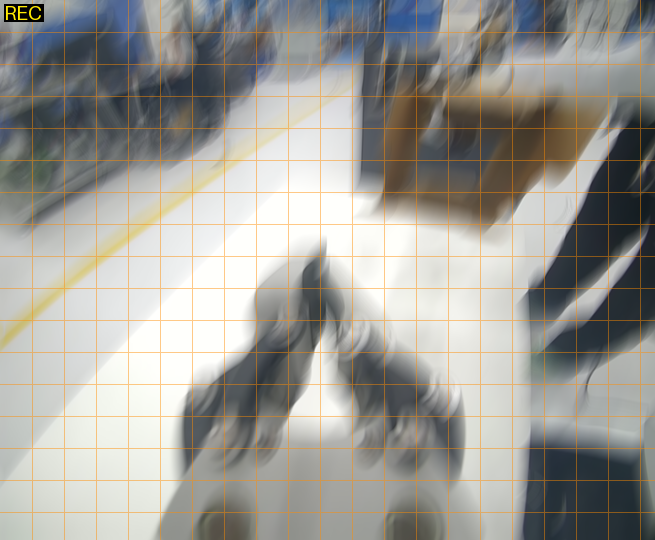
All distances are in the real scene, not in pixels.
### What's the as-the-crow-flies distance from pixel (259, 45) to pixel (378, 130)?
About 233.3 in

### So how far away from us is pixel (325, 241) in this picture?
About 20.8 in

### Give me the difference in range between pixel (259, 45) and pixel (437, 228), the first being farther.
About 173.9 in

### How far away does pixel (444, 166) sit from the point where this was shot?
About 41.3 in

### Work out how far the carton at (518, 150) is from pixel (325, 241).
About 15.4 in

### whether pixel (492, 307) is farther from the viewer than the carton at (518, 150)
Yes

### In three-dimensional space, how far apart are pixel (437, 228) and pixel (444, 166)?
About 27.8 in

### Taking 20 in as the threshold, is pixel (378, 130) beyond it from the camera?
Yes

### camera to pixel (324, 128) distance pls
About 106.5 in

